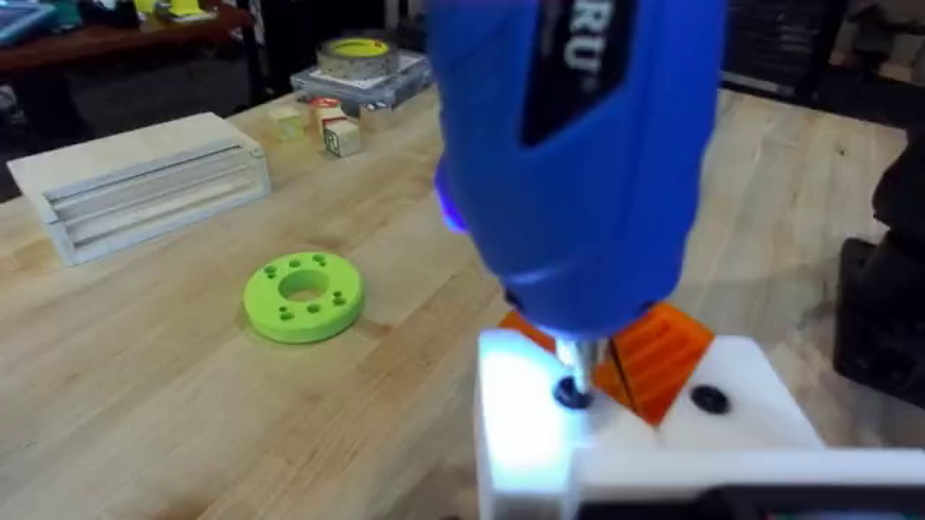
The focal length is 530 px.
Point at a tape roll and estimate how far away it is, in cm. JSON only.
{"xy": [354, 58], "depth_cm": 69.4}
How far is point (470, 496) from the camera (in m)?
0.298
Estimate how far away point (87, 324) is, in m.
0.386
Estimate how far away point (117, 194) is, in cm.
45.6
